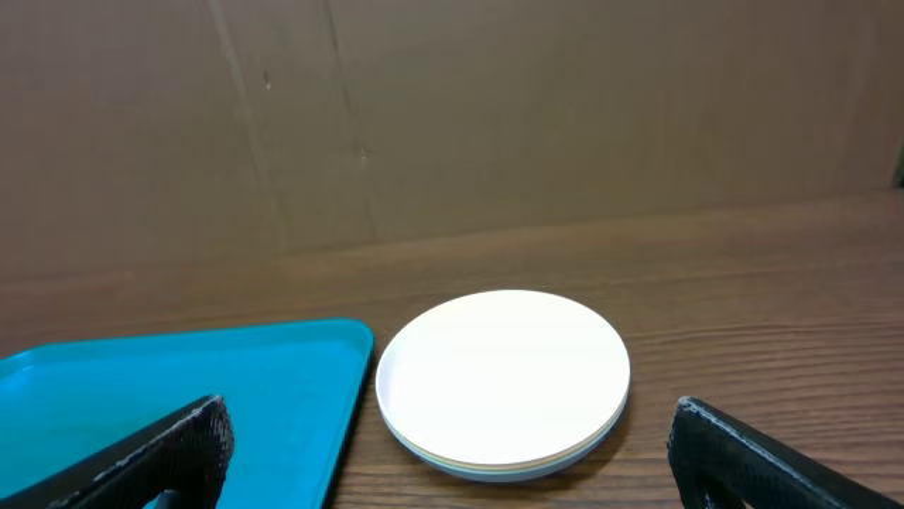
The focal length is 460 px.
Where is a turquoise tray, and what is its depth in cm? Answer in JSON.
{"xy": [89, 389], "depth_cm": 42.7}
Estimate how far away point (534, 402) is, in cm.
32.6
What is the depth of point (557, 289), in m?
0.467
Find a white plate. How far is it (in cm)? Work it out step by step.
Pixel: (503, 372)
Edges: (377, 379), (629, 379)
Size in pixels = 629 - 377 = 252 px
True size ≈ 17.8 cm
Depth = focal length × true size / size in pixels = 460 × 17.8 / 252 = 32.5 cm
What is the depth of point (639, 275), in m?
0.469
